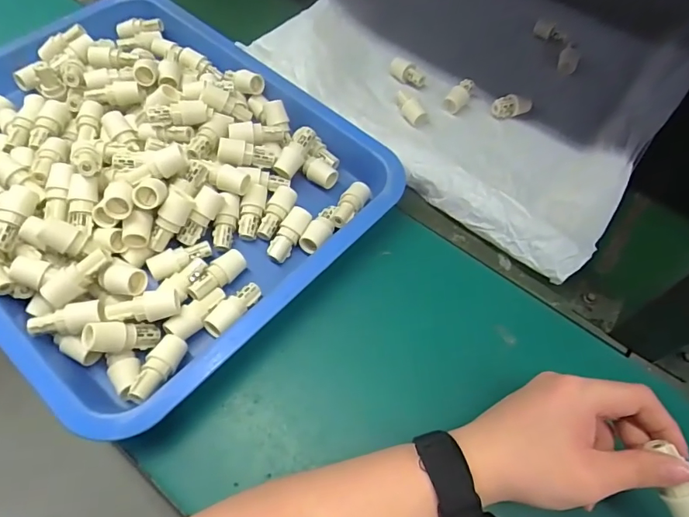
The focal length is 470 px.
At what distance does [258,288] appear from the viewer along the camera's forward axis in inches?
15.25

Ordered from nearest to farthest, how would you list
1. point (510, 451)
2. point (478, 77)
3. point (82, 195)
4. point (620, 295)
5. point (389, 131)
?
point (510, 451), point (82, 195), point (620, 295), point (389, 131), point (478, 77)

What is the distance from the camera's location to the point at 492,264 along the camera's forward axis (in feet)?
1.414

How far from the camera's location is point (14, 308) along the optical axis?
35.8cm

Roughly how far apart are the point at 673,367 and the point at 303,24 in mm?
519

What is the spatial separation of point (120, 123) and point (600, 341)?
18.55 inches

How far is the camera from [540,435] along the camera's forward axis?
0.271 meters

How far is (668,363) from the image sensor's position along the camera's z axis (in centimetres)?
37.2

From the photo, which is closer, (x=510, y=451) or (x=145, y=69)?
(x=510, y=451)

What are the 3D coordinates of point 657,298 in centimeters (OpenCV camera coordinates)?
(23.5, 3.0, 34.9)

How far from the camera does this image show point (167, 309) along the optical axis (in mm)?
350

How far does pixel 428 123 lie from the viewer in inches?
20.62

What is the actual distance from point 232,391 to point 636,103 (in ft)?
1.833

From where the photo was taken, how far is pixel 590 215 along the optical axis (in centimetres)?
43.8

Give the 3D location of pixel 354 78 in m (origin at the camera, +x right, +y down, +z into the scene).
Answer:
(0.011, -0.208, 0.536)

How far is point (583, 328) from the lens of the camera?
0.397 meters

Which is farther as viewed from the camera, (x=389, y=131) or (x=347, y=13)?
(x=347, y=13)

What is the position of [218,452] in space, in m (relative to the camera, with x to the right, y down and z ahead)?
(-0.091, 0.140, 0.335)

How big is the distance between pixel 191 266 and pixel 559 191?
35.8 cm

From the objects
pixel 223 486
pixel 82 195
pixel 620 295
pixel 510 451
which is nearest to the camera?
pixel 510 451

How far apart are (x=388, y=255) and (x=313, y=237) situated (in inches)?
2.90

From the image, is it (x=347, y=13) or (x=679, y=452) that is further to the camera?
(x=347, y=13)

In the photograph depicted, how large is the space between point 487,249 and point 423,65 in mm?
276
